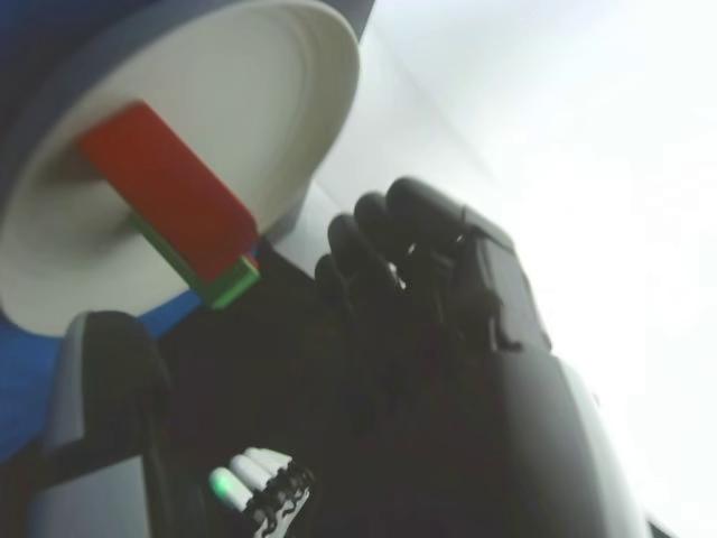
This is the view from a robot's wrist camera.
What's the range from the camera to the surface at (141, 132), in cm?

13.6cm

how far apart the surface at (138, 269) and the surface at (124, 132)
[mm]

107mm

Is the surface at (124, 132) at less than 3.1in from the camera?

nope

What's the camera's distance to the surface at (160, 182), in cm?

13.5cm

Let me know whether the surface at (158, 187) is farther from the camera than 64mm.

yep

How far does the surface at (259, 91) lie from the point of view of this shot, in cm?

18.4cm

